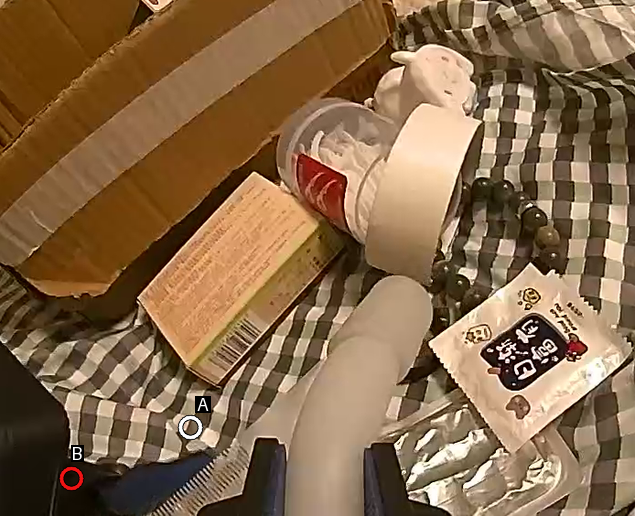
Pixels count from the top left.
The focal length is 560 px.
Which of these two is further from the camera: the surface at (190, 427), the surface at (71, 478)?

The surface at (190, 427).

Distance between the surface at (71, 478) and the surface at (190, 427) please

Around 7.6 cm.

